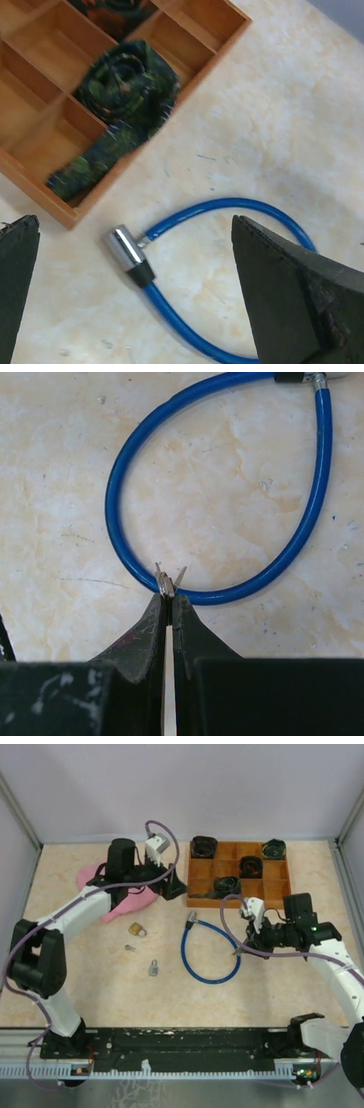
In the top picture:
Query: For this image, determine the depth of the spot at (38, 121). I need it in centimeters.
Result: That's 28.5 cm.
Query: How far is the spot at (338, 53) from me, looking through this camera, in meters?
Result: I'd say 0.561 m.
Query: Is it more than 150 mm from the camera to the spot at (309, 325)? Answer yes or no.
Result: no
